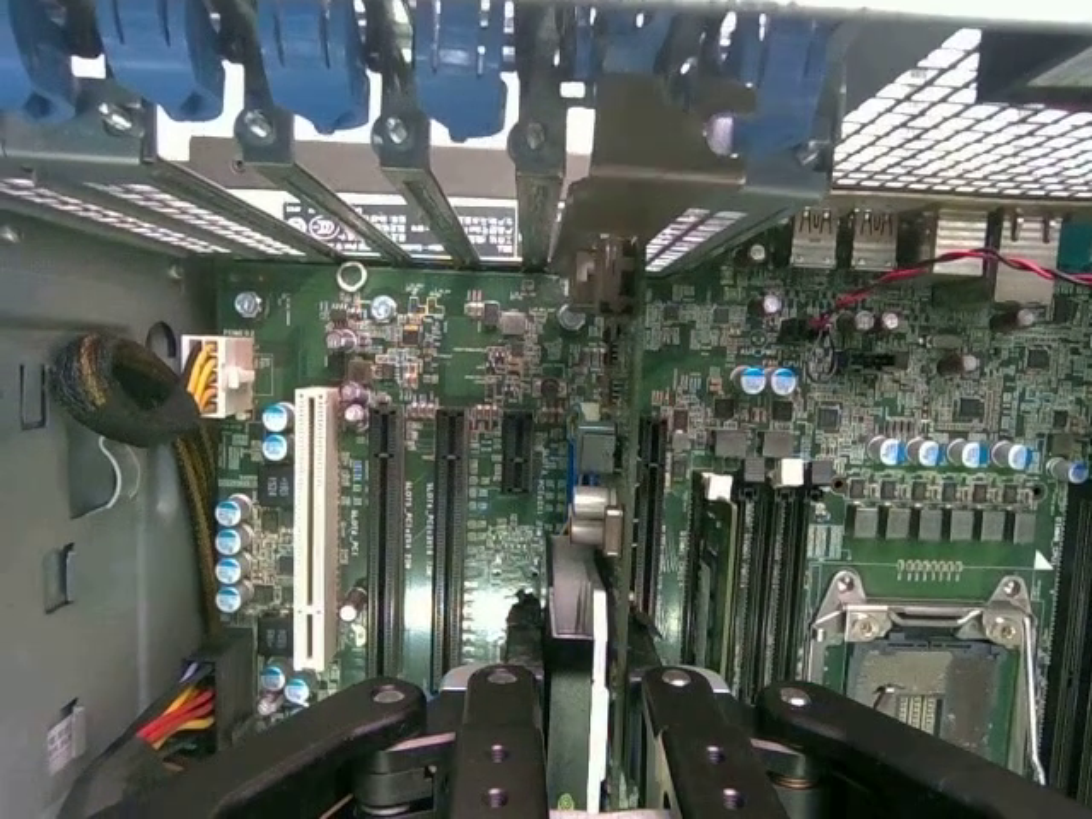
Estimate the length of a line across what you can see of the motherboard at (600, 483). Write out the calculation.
Real size ≈ 27.8 cm
Endpoints: (220, 457), (1066, 517)
Size in pixels = √((1066 - 220)² + (517 - 457)²) = 848 px
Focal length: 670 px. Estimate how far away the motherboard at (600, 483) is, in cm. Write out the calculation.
Distance = focal length · real size / size in pixels = 670 · 27.8 / 848 = 22.0 cm
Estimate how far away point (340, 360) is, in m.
0.21
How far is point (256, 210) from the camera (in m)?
0.14
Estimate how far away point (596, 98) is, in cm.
9.8
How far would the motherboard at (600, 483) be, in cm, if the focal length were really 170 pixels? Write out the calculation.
Distance = focal length · real size / size in pixels = 170 · 27.8 / 848 = 5.6 cm
